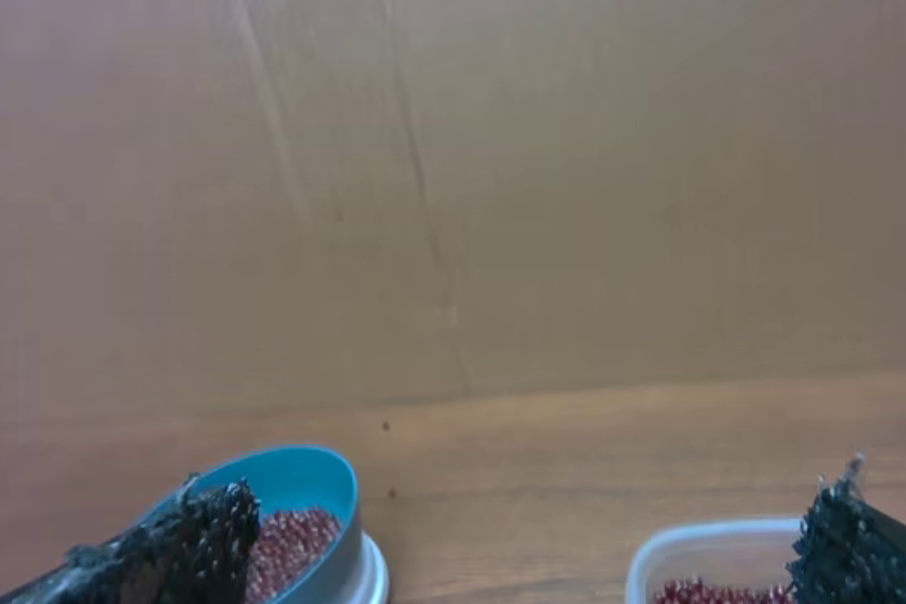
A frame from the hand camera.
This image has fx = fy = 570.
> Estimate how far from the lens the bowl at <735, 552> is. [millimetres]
Estimated at 353 mm.
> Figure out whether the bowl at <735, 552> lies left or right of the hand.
From what I can see, right.
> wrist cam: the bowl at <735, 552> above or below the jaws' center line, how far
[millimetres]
Nudge it 215 mm down.
